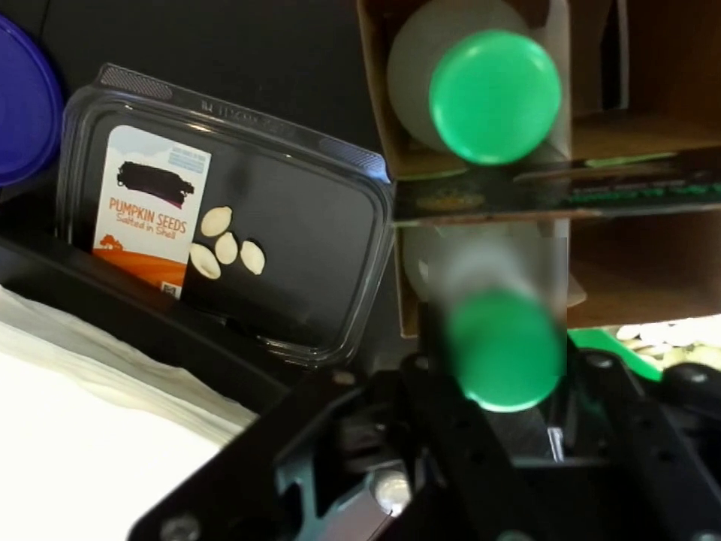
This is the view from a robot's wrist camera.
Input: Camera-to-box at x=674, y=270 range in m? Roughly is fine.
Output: Approx. 0.19 metres
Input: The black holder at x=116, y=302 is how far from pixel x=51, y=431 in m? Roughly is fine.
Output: Approx. 0.06 metres
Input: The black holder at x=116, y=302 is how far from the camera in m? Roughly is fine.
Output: Approx. 0.28 metres
